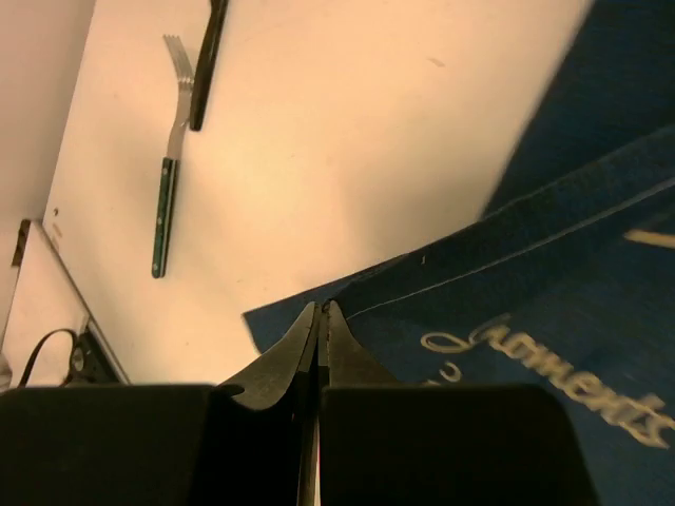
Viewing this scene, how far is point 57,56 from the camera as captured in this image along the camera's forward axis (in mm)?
475

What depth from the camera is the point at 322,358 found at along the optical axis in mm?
92

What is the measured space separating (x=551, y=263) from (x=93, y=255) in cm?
48.6

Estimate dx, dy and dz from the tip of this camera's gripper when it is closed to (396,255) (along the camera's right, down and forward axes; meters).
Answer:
(0.039, -0.019, 0.098)

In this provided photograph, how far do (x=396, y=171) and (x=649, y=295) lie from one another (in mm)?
137

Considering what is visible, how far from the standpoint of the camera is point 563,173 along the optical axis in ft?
0.624

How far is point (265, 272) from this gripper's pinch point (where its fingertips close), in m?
0.174

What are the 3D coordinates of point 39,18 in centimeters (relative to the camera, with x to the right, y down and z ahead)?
(-32.1, -25.5, 44.2)

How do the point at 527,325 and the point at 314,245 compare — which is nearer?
the point at 527,325

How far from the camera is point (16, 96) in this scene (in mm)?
480

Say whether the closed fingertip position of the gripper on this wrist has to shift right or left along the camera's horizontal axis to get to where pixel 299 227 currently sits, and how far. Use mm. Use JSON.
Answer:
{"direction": "left", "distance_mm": 23}

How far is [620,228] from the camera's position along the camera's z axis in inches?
7.09

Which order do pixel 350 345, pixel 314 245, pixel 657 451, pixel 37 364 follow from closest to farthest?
pixel 350 345 < pixel 657 451 < pixel 314 245 < pixel 37 364

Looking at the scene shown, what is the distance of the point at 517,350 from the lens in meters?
0.209

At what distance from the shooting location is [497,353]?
8.45 inches

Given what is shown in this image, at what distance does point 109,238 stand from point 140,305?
91mm

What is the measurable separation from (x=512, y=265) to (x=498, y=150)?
0.058 metres

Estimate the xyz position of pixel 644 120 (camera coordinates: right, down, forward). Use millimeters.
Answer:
(127, -56, 171)

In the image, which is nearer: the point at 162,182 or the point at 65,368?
the point at 162,182

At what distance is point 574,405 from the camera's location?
0.641ft

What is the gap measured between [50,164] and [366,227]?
0.519m

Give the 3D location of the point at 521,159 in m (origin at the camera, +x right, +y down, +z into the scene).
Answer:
(0.088, -0.047, 0.201)

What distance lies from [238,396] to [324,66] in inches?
9.78

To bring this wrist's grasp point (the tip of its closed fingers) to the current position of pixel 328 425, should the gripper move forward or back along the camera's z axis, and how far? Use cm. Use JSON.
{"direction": "back", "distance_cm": 11.7}

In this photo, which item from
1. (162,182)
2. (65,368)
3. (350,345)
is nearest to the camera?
(350,345)

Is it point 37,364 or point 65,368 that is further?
point 37,364

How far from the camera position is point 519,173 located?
202 mm
